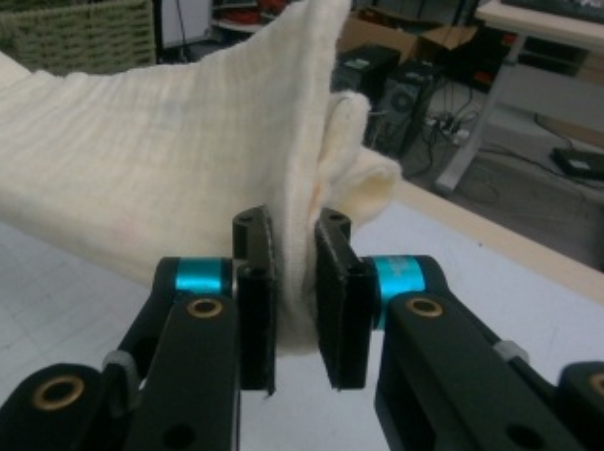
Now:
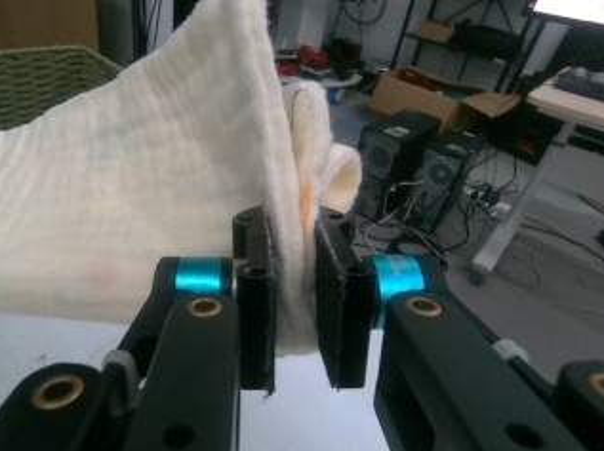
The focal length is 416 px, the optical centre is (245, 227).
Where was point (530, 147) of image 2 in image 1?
[488, 78]
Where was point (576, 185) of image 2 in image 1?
[527, 102]
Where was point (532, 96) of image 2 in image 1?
[479, 11]
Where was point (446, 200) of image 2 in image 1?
[408, 129]
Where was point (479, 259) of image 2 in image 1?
[441, 180]
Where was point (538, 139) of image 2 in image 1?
[493, 69]
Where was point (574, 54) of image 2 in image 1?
out of view
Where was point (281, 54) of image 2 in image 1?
[240, 2]
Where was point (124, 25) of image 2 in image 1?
out of view
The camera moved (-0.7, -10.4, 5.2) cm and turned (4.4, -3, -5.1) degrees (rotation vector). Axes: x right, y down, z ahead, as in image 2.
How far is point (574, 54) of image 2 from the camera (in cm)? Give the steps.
In image 1: out of view, so can't triangulate
Estimated depth ≈ 223.1 cm
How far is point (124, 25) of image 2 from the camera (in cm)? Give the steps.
In image 1: out of view, so can't triangulate
Estimated depth ≈ 208.0 cm
